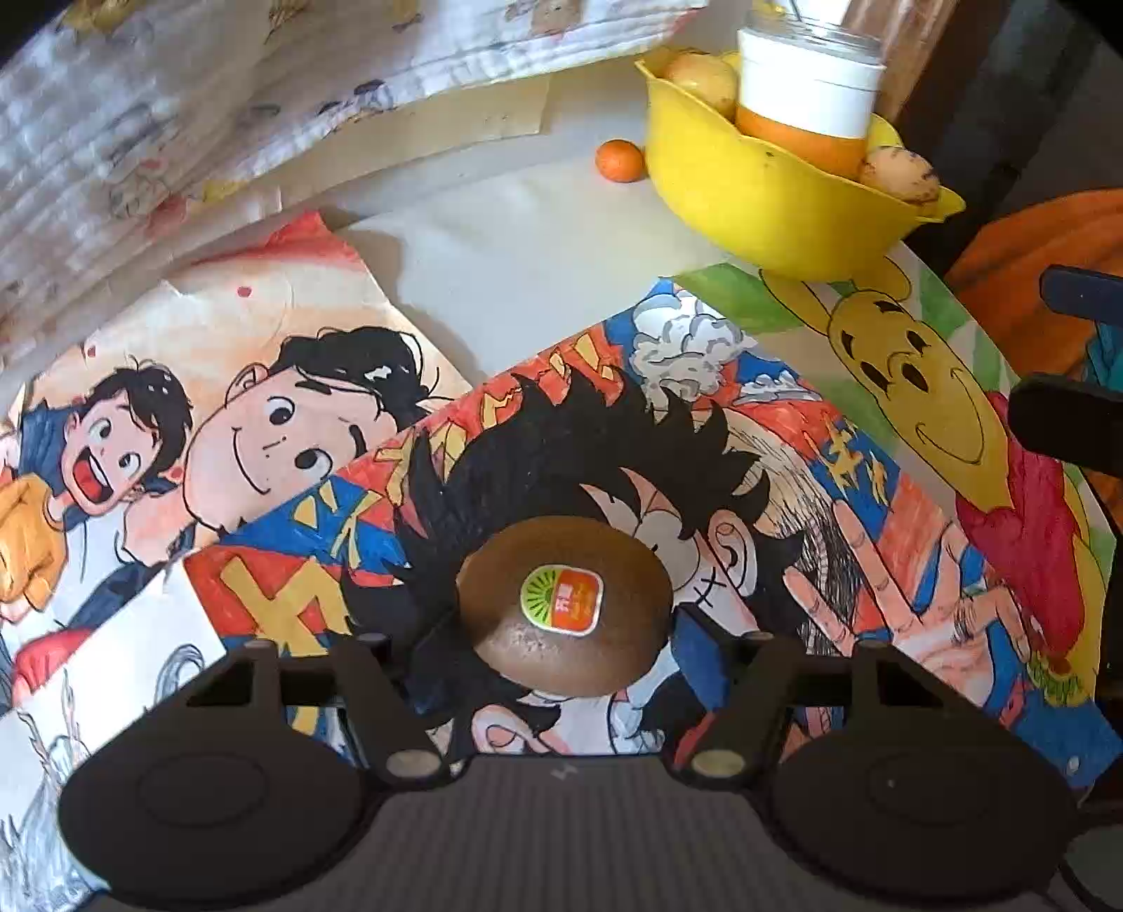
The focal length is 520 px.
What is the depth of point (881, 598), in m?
0.194
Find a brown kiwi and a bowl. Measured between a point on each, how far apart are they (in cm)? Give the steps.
Brown kiwi: pixel (563, 600), depth ≈ 13.5 cm
Bowl: pixel (797, 219), depth ≈ 23.1 cm
Offset across the image ≈ 21.2 cm
Depth offset = 23.1 - 13.5 = 9.6 cm
Distance = √(offset across the image² + depth offset²) = √(21.2² + 9.6²) = 23.3 cm
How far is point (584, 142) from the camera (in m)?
0.317
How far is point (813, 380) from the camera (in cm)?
24.5
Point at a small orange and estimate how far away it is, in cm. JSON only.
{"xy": [618, 159], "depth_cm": 30.2}
